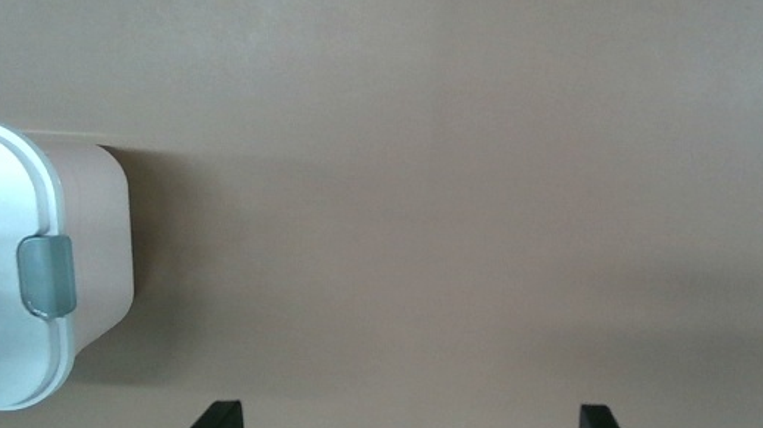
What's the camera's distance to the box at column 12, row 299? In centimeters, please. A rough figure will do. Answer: 43 cm.
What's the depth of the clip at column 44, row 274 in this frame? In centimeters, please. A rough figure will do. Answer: 42 cm.
